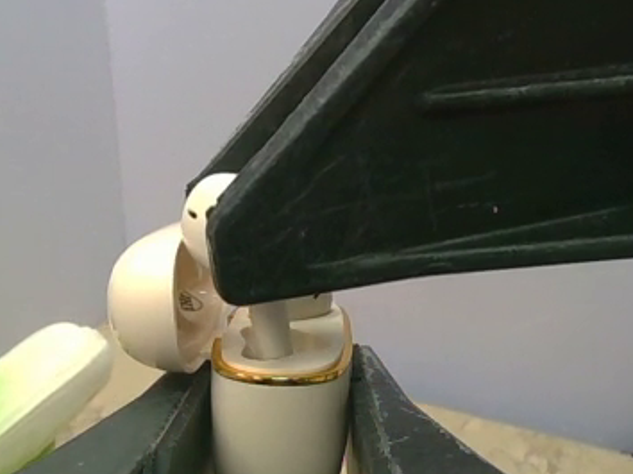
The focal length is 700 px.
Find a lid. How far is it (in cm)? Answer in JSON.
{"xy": [163, 301], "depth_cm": 10.4}
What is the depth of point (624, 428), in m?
0.716
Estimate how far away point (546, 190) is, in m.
0.102
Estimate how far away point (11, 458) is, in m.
0.485
